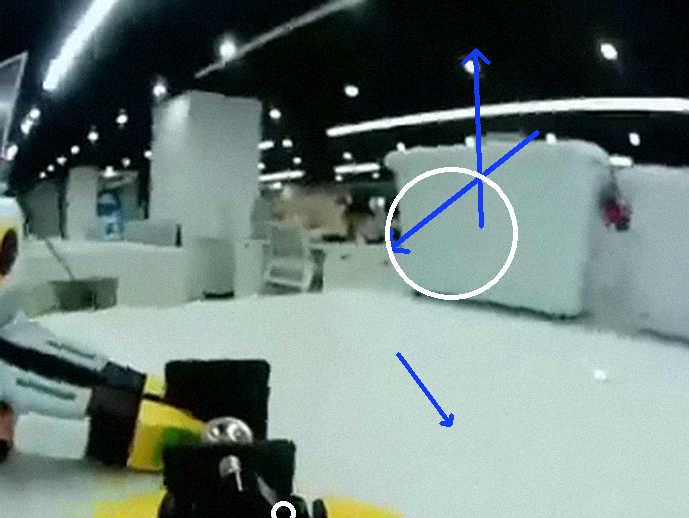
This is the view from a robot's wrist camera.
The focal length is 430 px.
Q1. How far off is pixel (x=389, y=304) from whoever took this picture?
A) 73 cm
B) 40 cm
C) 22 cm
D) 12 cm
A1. A

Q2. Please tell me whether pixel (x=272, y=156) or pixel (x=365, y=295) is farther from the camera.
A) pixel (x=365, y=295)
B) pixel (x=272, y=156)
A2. B

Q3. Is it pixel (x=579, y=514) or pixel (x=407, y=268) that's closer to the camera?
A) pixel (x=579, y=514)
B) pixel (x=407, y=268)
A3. A

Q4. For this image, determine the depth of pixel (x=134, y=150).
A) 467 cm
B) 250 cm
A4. A

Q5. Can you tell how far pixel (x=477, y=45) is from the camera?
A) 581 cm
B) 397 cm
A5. B

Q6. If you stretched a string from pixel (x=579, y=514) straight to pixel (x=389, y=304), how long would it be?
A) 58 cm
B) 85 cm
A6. A

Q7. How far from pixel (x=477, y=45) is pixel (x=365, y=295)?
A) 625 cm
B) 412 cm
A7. B

